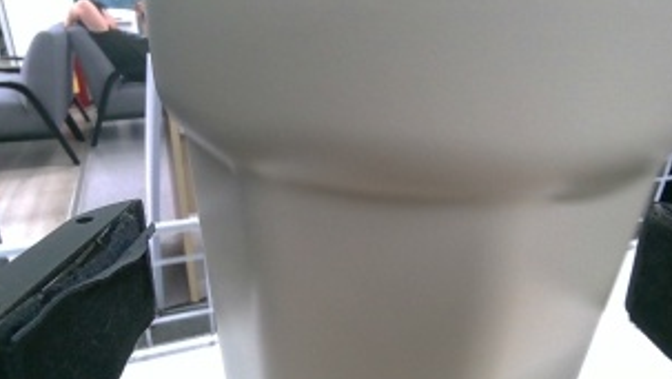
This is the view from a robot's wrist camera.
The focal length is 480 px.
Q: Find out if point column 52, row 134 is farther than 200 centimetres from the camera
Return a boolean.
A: True
